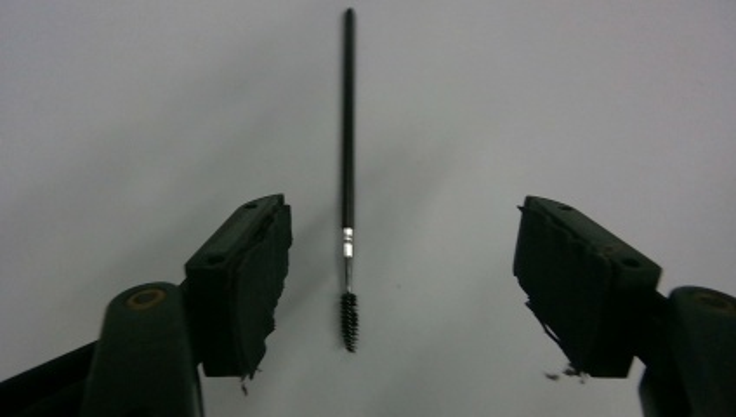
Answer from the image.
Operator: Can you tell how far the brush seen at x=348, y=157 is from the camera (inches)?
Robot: Roughly 7.4 in.
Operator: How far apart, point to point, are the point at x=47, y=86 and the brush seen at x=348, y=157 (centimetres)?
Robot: Roughly 14.2 cm.
